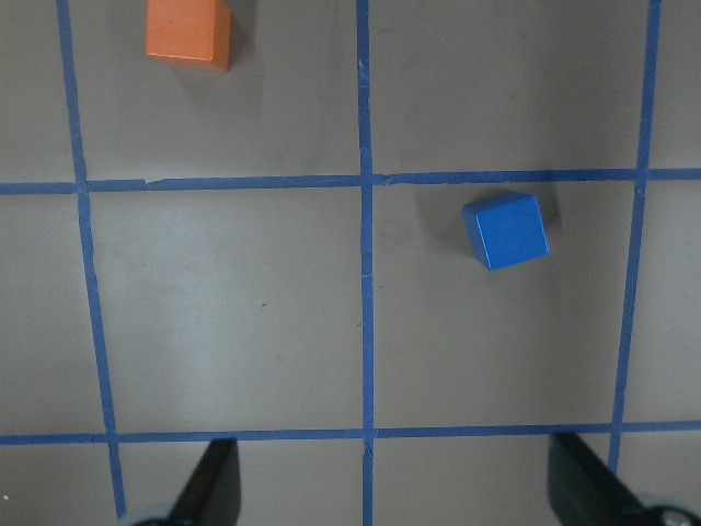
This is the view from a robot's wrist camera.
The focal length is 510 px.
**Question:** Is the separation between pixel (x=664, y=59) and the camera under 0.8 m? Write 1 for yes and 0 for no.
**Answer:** 1

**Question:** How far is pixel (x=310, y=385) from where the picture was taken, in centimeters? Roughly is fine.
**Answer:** About 47 cm

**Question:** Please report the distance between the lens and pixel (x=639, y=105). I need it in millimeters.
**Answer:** About 425 mm

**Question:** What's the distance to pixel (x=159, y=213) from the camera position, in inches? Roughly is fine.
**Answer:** About 17 in

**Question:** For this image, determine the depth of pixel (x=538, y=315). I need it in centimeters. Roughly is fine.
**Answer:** About 46 cm

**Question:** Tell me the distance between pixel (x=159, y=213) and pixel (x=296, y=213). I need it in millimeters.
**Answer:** About 118 mm

